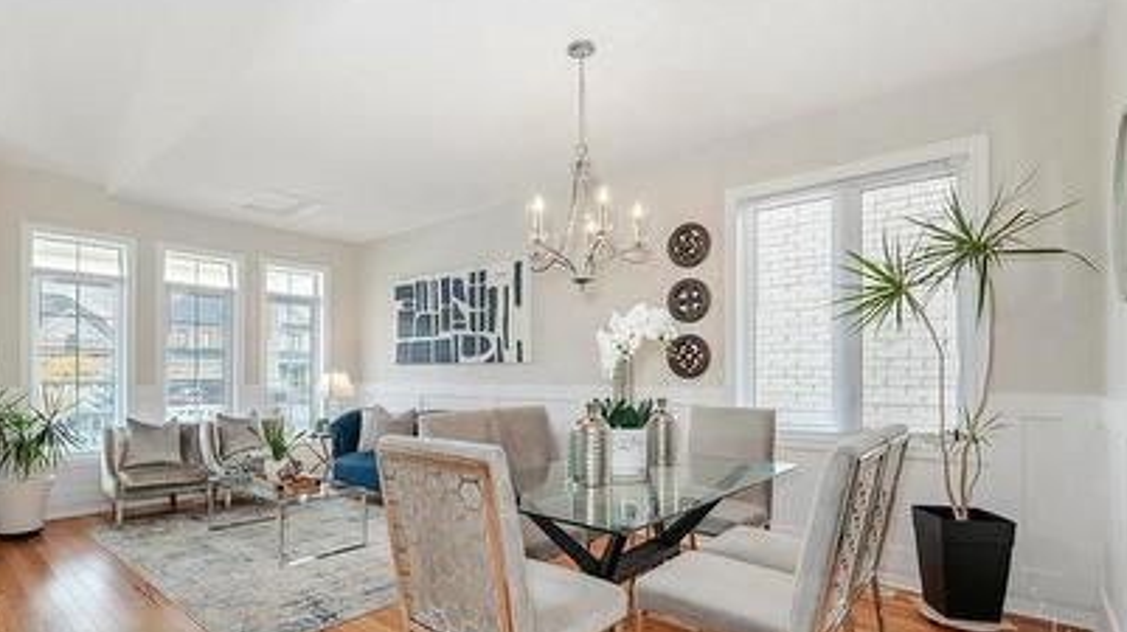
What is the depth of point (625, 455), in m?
2.18
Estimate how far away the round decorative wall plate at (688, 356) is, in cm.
364.1
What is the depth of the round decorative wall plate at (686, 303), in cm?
363.9
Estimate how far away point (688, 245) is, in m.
3.66
